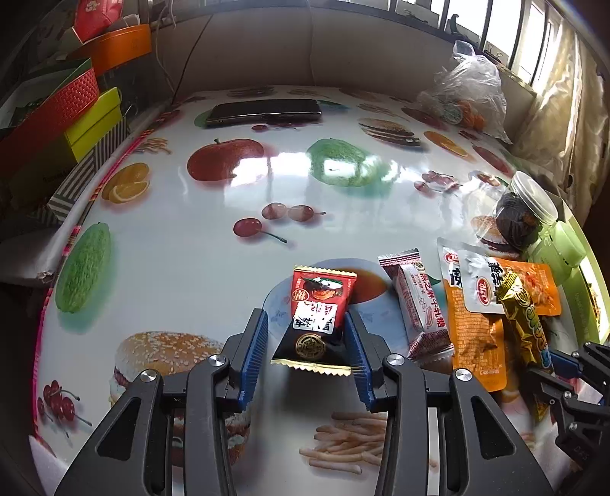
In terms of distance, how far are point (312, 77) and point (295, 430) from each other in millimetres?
578

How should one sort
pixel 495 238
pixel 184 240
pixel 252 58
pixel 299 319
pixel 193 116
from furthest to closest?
pixel 252 58 > pixel 193 116 > pixel 495 238 > pixel 184 240 > pixel 299 319

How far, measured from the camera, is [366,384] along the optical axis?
0.07 metres

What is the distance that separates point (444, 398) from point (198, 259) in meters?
0.16

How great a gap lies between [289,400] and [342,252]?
100 mm

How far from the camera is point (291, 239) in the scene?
16.3 cm

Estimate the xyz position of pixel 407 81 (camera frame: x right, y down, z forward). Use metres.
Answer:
(0.251, -0.420, 0.405)

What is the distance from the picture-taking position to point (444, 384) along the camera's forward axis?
0.216 ft

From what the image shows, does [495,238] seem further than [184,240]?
Yes

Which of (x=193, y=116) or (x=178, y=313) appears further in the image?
(x=193, y=116)

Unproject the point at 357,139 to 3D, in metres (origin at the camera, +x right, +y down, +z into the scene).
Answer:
(0.066, -0.142, 0.256)

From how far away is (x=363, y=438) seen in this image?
0.308ft

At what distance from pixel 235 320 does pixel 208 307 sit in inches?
0.77

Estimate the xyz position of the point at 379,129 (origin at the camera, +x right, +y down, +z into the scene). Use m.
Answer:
(0.109, -0.180, 0.285)

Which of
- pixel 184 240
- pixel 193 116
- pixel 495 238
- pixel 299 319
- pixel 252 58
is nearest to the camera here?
pixel 299 319

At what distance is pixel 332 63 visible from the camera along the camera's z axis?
0.38 meters

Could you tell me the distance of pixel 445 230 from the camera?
180 millimetres

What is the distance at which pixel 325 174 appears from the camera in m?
0.21

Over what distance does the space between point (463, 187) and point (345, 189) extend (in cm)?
15.7

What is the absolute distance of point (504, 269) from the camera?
5.45 inches

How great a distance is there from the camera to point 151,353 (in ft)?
0.36

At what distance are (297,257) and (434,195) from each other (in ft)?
0.52

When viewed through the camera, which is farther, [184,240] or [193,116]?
[193,116]
